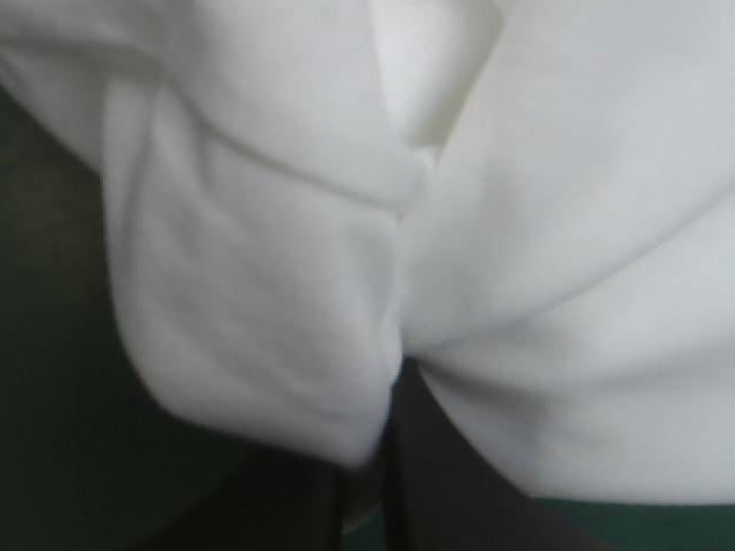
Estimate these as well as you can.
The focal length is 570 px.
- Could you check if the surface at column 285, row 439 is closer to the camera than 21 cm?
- yes
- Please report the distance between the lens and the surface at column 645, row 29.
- approx. 9.5 cm
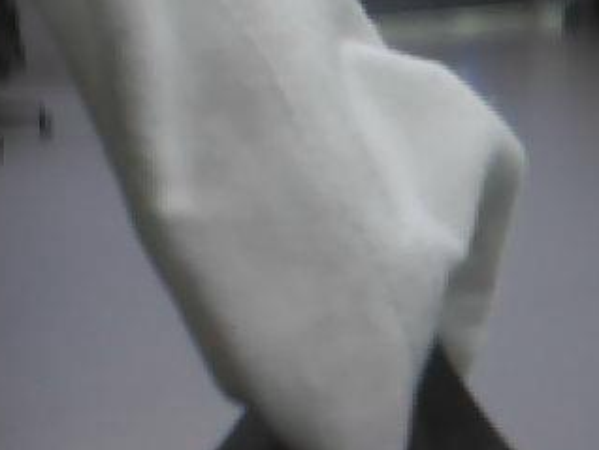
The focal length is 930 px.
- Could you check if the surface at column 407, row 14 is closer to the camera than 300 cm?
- no
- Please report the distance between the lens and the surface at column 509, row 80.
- approx. 470.9 cm
